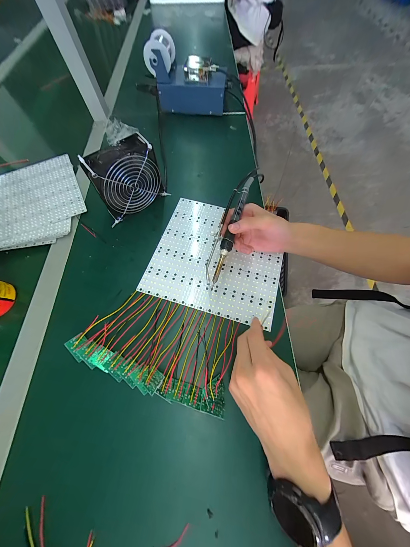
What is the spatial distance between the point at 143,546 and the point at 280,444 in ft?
0.654

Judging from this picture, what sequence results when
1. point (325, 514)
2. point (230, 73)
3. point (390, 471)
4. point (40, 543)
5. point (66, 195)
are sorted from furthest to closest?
1. point (230, 73)
2. point (66, 195)
3. point (390, 471)
4. point (40, 543)
5. point (325, 514)

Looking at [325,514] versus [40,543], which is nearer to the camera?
[325,514]

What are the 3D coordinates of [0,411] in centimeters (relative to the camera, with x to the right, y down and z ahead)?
(-28.2, 19.0, 27.2)

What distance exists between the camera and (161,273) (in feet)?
1.187

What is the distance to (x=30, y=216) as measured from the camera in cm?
41.3

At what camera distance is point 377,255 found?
34.0 cm

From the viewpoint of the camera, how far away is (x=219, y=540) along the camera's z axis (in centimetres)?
22.3

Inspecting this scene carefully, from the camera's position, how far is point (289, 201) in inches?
51.61

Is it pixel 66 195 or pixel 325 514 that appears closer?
pixel 325 514

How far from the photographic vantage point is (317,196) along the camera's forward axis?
1414mm

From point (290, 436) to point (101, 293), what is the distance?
33.4 cm

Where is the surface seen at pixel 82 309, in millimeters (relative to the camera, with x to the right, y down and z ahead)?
(-210, 61, 336)

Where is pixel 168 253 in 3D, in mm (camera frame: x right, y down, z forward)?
(-70, -38, 380)

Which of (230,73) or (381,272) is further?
(230,73)

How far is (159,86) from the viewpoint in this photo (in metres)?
0.516

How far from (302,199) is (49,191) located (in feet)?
4.672

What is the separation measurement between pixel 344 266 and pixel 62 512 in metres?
0.530

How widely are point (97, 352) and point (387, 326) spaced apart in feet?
1.742

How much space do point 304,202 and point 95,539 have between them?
1.610 m

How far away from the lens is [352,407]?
0.336 meters

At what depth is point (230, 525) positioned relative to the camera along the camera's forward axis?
9.11 inches

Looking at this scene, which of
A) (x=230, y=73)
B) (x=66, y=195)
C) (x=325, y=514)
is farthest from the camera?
(x=230, y=73)
